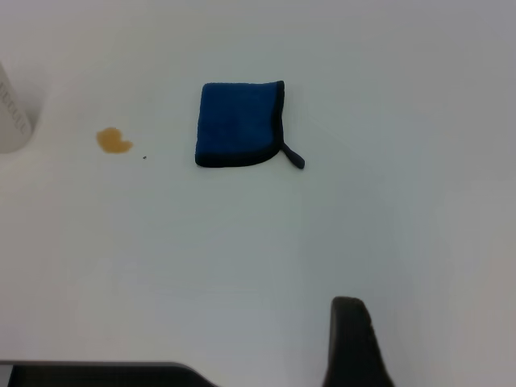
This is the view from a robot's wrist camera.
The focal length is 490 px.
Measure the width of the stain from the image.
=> 3.3cm.
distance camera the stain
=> 61.8cm.
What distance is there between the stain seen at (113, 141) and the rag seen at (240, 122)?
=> 16.3cm.
